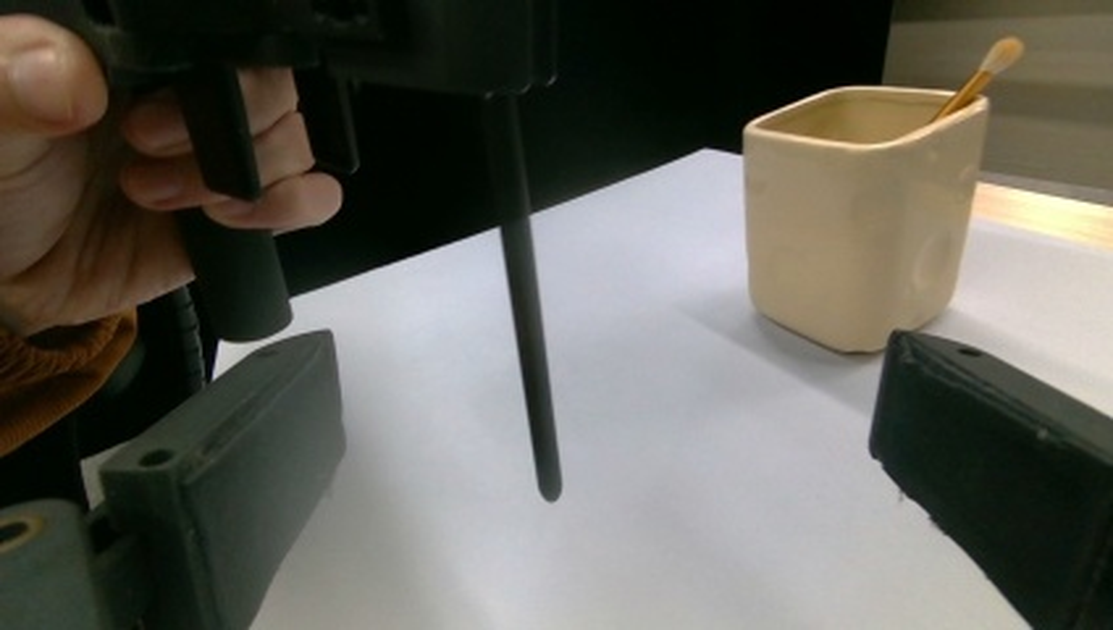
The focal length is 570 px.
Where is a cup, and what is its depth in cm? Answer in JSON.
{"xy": [864, 171], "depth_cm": 23.0}
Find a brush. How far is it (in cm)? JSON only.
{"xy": [1006, 51], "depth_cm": 23.5}
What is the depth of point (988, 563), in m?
0.072
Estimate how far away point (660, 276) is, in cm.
39.3
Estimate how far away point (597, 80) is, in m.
0.787
